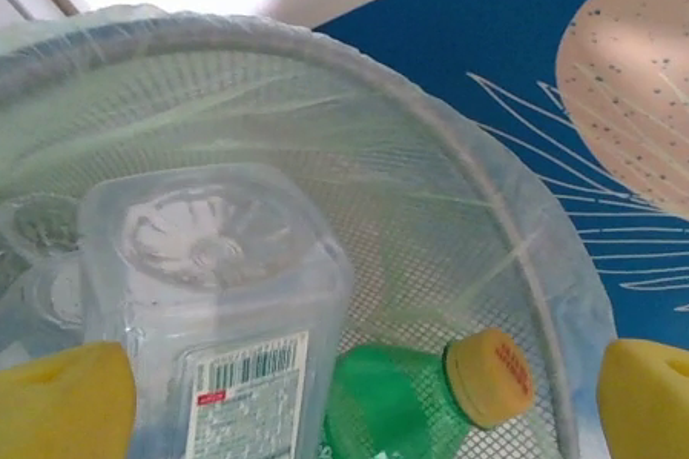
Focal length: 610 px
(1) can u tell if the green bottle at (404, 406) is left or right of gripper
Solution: Right for the green bottle at (404, 406).
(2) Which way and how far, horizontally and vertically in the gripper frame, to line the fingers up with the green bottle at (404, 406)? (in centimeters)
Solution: You'd move 2 cm right and 10 cm down.
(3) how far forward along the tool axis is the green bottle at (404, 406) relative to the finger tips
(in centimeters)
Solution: Roughly 8 cm.
